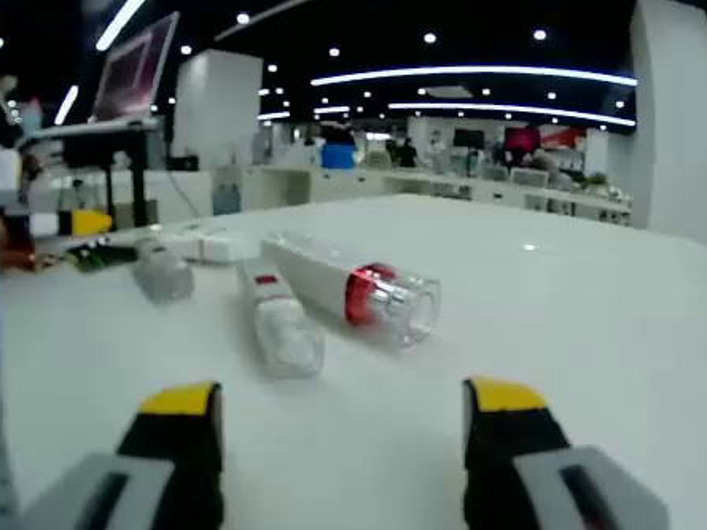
The spot at 483,244 closer than 100 centimeters to the lens? Answer yes or no.
Answer: yes
I want to know how far the spot at 389,204 is from the camera. Measure in centimeters.
Answer: about 81.4 centimeters
Compute the depth of the spot at 284,346 in camera coordinates. Measure in centimeters.
Answer: about 16.1 centimeters
